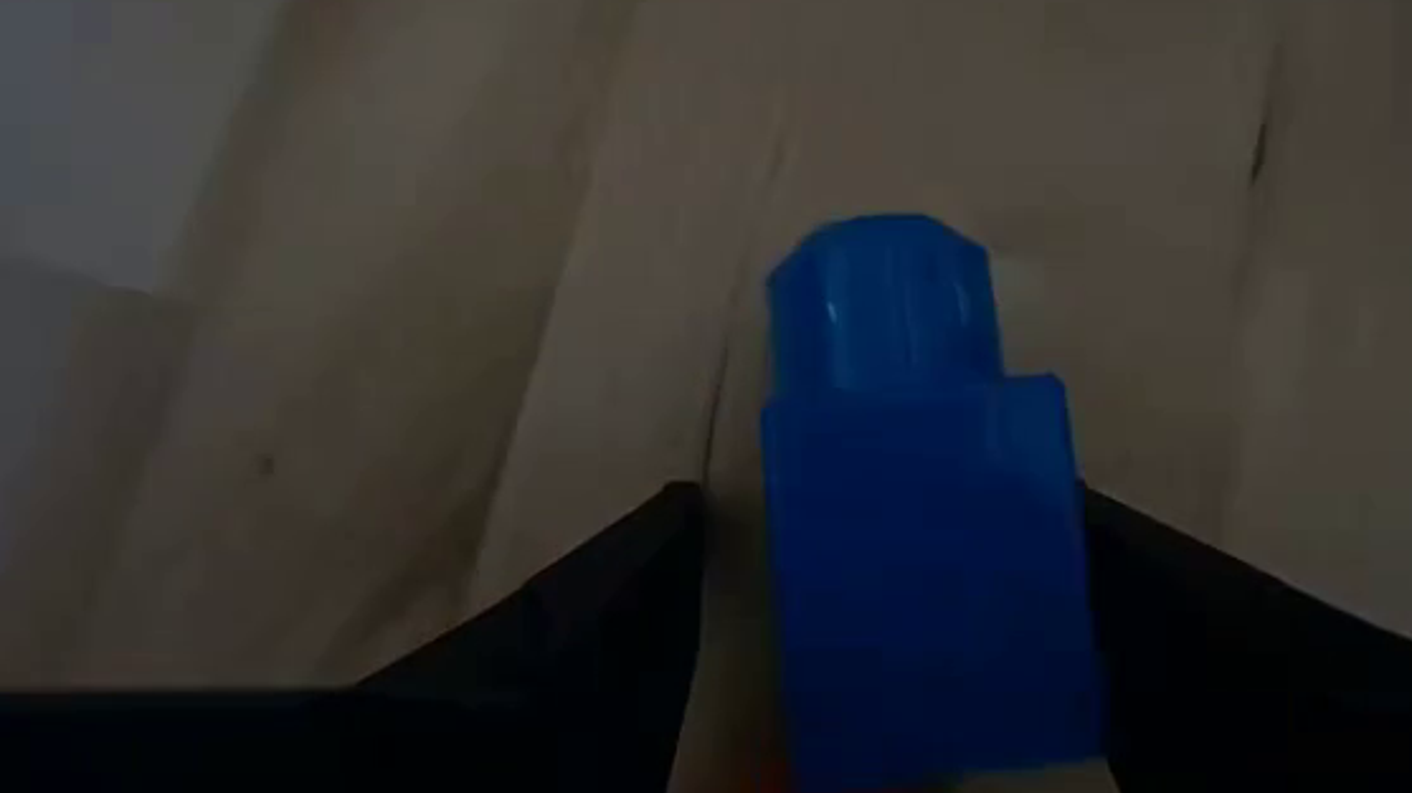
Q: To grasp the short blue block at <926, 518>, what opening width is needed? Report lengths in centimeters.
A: around 3.1 cm
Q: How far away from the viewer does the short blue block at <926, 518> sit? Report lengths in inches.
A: around 3.2 in
